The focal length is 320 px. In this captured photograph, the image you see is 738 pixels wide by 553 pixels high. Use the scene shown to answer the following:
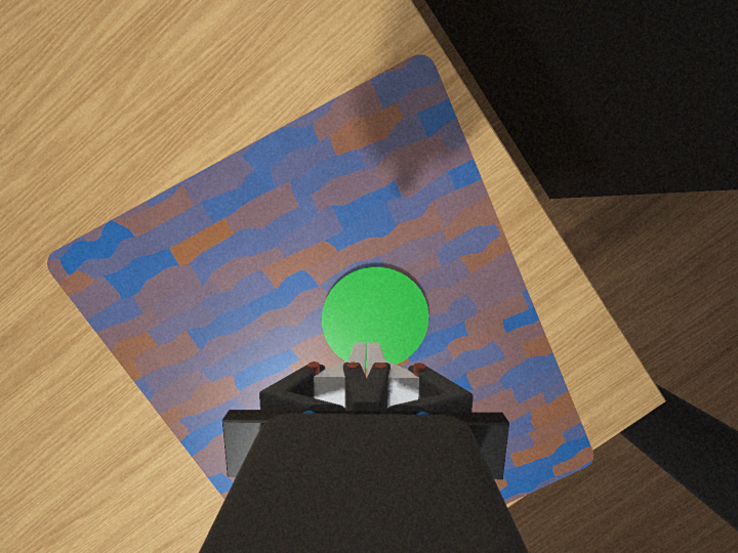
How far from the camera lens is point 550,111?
0.687 metres

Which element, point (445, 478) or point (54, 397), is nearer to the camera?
point (445, 478)

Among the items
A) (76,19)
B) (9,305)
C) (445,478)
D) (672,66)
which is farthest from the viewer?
(672,66)

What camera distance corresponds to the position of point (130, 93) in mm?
222

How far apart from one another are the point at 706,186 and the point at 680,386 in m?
0.927

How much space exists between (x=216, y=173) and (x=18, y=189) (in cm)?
14.3

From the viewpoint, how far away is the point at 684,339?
104.2 centimetres

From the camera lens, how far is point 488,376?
0.284 m

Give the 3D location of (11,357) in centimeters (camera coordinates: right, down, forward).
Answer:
(-28.9, 6.6, 25.7)

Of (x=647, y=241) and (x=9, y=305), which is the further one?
(x=647, y=241)

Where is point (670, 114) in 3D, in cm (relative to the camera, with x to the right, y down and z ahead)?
(45.9, -24.7, 48.2)

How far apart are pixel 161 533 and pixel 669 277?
1.354 metres

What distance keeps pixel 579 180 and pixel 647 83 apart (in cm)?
29.5

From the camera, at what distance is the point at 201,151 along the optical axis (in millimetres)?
232

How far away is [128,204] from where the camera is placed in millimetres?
237

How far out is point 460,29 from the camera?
0.757 m

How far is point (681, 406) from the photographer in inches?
15.95
